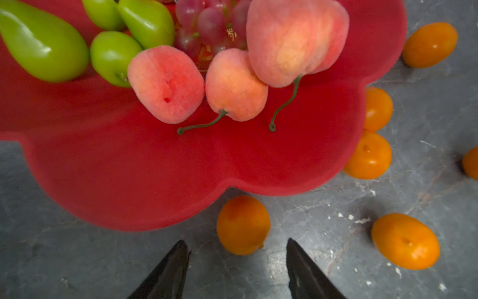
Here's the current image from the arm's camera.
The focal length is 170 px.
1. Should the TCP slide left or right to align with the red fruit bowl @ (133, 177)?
left
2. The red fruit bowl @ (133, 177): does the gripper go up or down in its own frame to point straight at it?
up
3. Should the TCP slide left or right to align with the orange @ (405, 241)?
right
